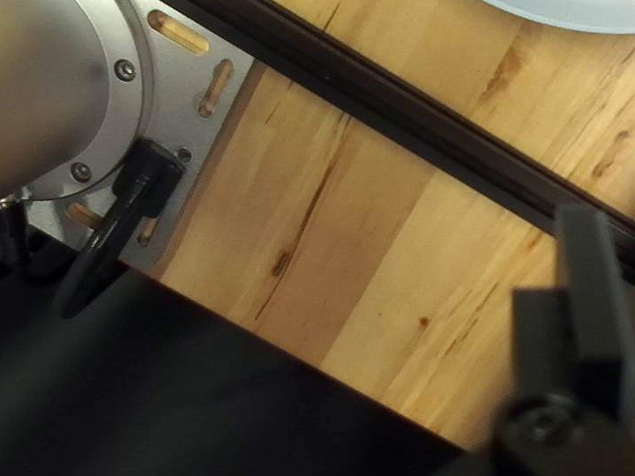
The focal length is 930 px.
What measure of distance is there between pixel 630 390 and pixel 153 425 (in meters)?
0.405

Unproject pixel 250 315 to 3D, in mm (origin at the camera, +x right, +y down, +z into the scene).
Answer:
(-32, 38, 477)

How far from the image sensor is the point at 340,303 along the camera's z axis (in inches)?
18.16

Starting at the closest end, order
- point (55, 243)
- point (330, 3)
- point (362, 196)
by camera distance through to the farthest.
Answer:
point (330, 3) < point (362, 196) < point (55, 243)

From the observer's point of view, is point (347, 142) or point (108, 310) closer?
point (347, 142)

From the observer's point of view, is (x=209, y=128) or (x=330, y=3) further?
(x=209, y=128)

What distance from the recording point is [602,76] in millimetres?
386

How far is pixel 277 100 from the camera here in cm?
43.1

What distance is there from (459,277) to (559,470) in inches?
13.75

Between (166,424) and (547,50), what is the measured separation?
0.860 ft

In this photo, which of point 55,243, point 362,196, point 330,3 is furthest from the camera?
point 55,243

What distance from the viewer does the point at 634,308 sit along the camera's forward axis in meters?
0.413

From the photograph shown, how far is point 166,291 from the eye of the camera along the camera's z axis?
49.1cm

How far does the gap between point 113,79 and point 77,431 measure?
171 mm

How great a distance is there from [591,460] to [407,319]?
362mm

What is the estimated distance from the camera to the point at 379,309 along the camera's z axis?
1.498 feet

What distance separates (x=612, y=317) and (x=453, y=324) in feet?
1.122

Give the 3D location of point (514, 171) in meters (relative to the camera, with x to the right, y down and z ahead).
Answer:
(0.086, -0.029, 0.399)

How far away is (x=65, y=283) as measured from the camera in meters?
0.466

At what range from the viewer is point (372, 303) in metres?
0.457

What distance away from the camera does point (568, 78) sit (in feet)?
1.281

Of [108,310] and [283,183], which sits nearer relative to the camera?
[283,183]

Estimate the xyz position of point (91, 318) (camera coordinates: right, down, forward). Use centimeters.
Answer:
(-11.3, 4.2, 50.9)
